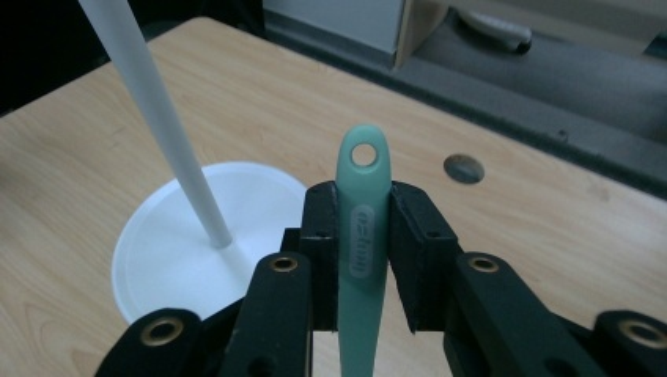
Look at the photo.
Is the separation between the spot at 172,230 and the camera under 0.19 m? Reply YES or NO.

NO

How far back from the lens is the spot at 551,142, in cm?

134.6 cm

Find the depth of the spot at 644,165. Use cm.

126.2 cm

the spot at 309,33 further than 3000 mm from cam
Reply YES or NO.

NO

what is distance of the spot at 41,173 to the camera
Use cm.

40.5 cm

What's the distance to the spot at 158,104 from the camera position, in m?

0.199 m

